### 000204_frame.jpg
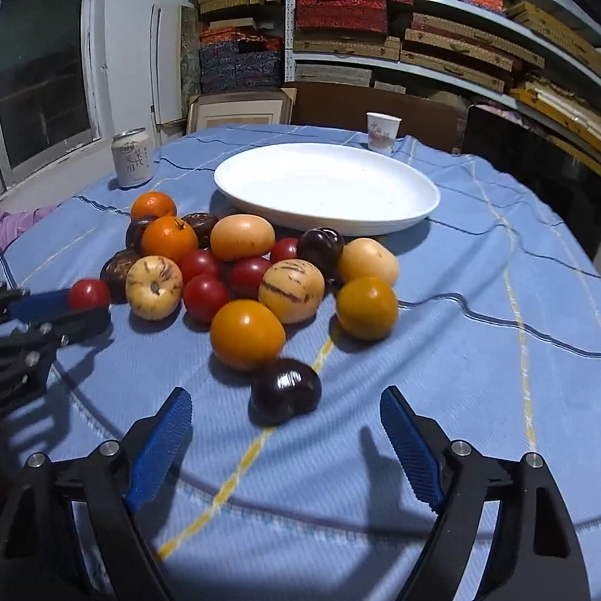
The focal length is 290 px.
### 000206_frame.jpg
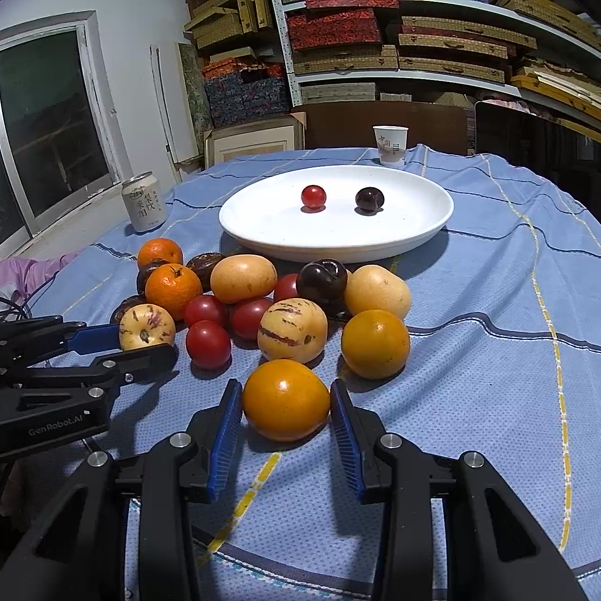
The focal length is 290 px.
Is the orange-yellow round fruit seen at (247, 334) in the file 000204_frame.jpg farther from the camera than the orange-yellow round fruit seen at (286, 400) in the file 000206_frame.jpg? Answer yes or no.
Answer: yes
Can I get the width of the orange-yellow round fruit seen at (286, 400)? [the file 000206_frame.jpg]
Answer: 0.035 meters
